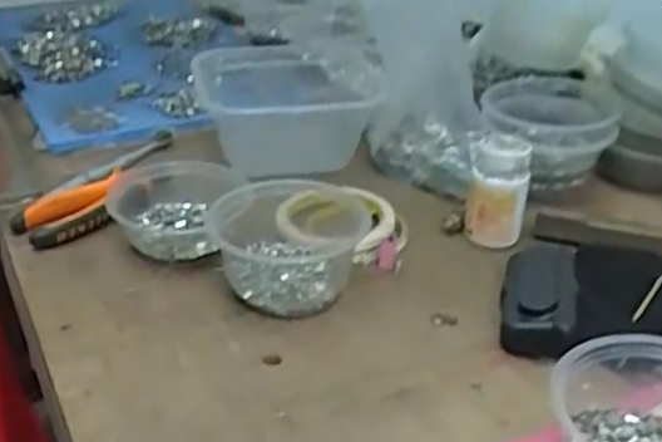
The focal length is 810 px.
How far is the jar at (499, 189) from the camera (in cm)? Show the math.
Edges: (501, 132), (492, 248)
True size ~ 9.3 cm
Apparent size = sqrt((501 - 492)**2 + (248 - 132)**2) = 116 px
Depth = focal length * true size / apparent size = 810 * 9.3 / 116 = 64.9 cm
